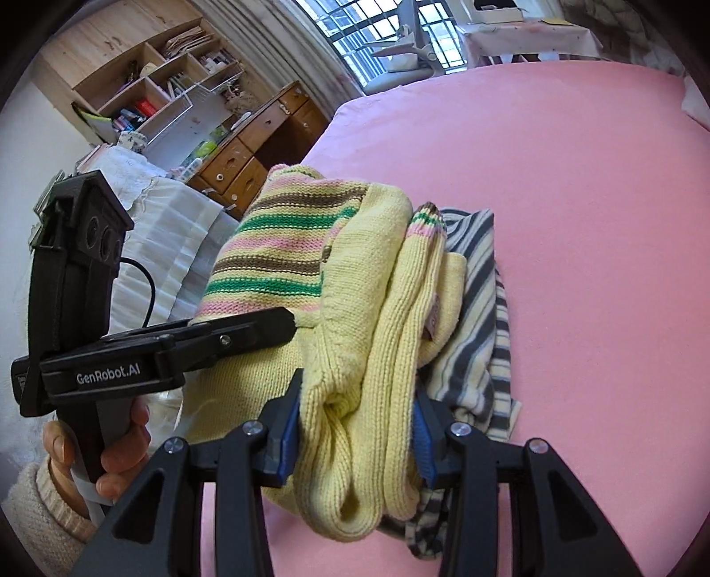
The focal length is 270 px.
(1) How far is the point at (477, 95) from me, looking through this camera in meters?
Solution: approximately 0.526 meters
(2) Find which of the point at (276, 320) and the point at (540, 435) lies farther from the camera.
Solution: the point at (540, 435)
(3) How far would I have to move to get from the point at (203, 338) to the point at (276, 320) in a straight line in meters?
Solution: approximately 0.039 meters
